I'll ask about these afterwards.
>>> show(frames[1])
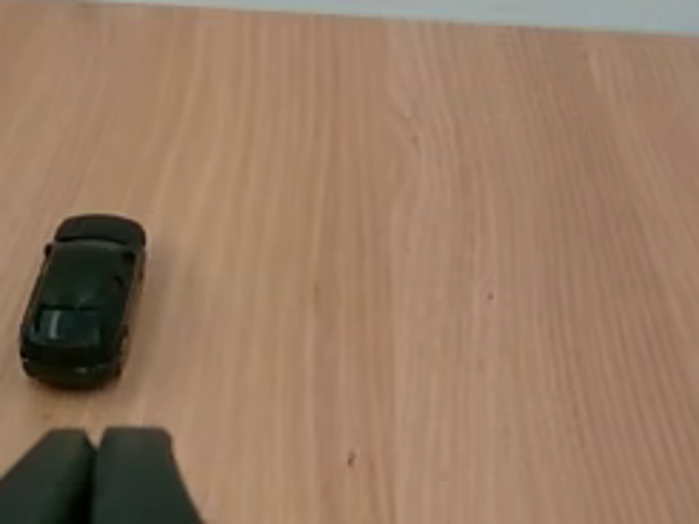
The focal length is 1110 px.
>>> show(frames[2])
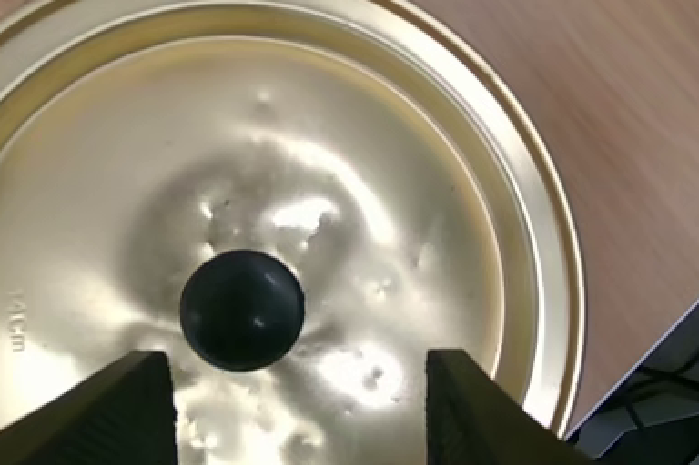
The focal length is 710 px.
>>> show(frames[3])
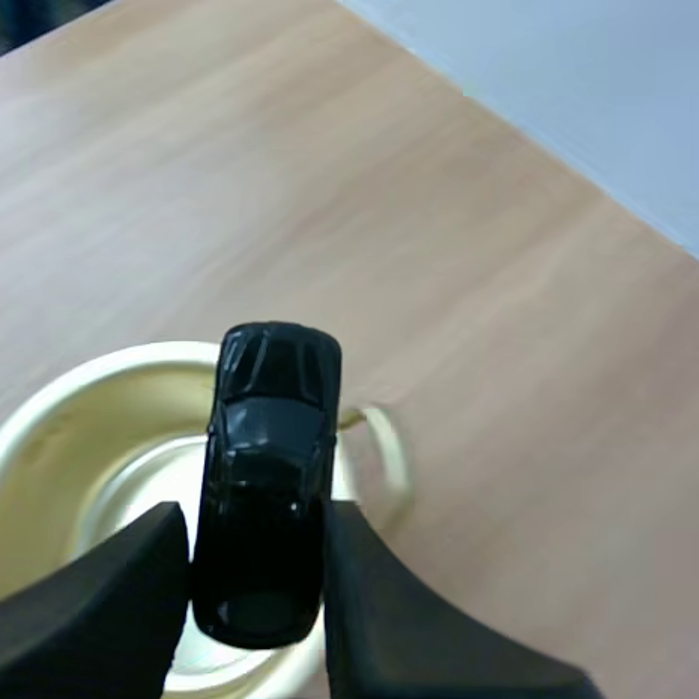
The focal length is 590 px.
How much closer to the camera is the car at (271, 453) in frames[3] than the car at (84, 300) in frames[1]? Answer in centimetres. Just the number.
18.8

